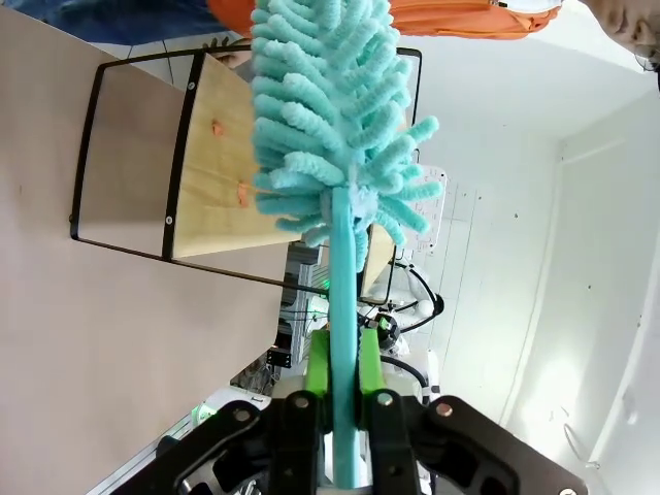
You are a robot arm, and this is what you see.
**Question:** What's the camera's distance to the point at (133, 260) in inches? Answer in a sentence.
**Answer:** That's 19.1 in.

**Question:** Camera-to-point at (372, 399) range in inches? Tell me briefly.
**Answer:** Close to 4.1 in.

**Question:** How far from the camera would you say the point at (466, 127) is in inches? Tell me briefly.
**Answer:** 140.0 in.

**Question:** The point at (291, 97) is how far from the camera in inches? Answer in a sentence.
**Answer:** The depth is 5.2 in.

